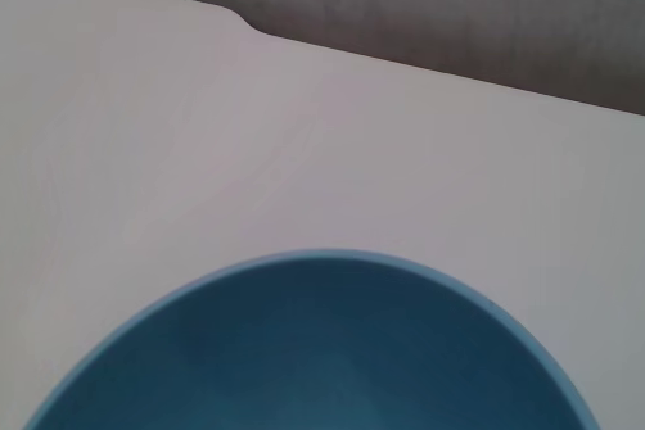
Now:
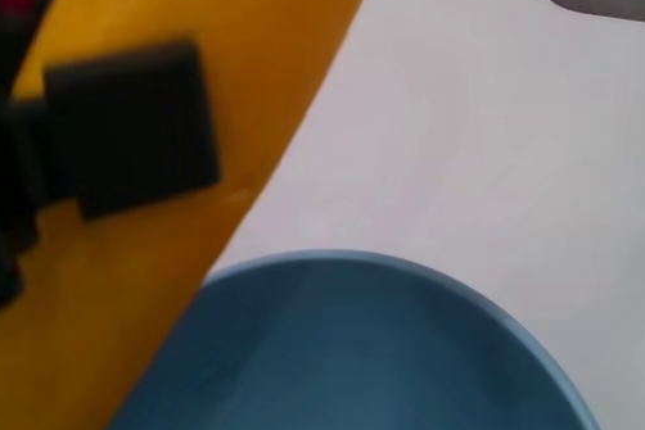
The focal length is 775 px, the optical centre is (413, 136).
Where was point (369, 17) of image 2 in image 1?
[65, 23]
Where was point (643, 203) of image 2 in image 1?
[289, 202]
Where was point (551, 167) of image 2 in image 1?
[216, 170]
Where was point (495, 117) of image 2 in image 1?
[172, 124]
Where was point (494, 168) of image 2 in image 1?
[161, 170]
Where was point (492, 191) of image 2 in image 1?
[155, 191]
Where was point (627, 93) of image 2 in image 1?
[297, 108]
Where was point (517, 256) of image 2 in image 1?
[165, 248]
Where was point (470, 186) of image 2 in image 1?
[134, 186]
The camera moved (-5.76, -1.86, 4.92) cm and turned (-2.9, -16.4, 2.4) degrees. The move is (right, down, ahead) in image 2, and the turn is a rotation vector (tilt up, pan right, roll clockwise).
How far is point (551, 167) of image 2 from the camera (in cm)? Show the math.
Match in image 1: (216, 170)
Lens distortion: small
With the camera's turn undone = (216, 170) rotated by (2.9, 16.4, -2.4) degrees = (443, 133)
Shift in x = 443 − 551 = -108 px
Pixels from centre = 443 − 413 = 30 px
Depth = (focal length × move right − pixels from centre × move ahead) ÷ shift = (775 × (-5.76) − 30 × 4.92) ÷ (-108) = (-4464 − 147.6) ÷ (-108) = -4611.6 ÷ (-108) = 42.7 cm
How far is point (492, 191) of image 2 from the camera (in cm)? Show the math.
Match in image 1: (155, 191)
Lens distortion: small
With the camera's turn undone = (155, 191) rotated by (2.9, 16.4, -2.4) degrees = (388, 155)
Shift in x = 388 − 492 = -104 px
Pixels from centre = 388 − 413 = -25 px
Depth = (focal length × move right − pixels from centre × move ahead) ÷ shift = (775 × (-5.76) − (-25) × 4.92) ÷ (-104) = (-4464 − (-123)) ÷ (-104) = -4341 ÷ (-104) = 41.7 cm
